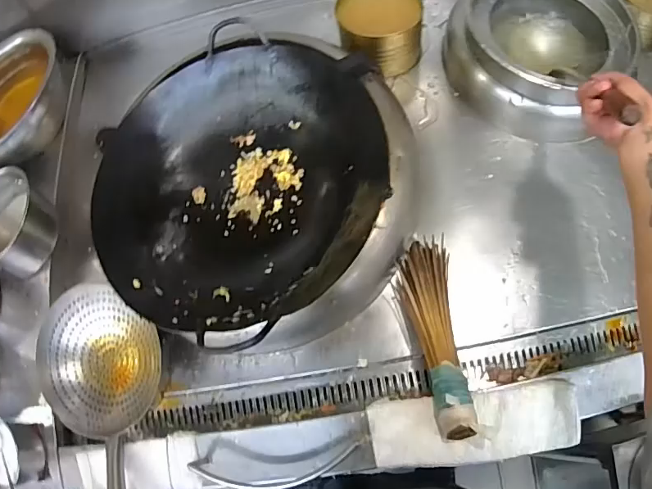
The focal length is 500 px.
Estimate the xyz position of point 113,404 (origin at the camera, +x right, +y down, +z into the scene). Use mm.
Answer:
(-358, 253, 747)

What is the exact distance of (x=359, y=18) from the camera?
80.9 centimetres

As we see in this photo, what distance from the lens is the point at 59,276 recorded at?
0.90 m

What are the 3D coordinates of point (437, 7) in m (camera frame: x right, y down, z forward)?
(0.216, -0.495, 0.943)

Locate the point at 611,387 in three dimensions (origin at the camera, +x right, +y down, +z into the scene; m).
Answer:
(0.408, 0.205, 0.620)

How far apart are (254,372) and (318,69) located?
478 millimetres

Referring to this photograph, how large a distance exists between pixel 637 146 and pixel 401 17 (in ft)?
1.69

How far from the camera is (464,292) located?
2.549 ft

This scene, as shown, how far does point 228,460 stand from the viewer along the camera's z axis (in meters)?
0.66

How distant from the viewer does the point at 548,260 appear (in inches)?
30.38

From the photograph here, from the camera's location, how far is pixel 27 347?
2.581 ft

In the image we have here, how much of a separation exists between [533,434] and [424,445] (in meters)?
0.15

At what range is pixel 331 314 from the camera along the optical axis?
766 millimetres

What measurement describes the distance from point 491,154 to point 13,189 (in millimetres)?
856

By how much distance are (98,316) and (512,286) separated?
0.68 m

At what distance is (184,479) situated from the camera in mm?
662

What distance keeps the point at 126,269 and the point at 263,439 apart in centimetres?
30.7

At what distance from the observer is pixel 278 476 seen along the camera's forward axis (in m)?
0.64
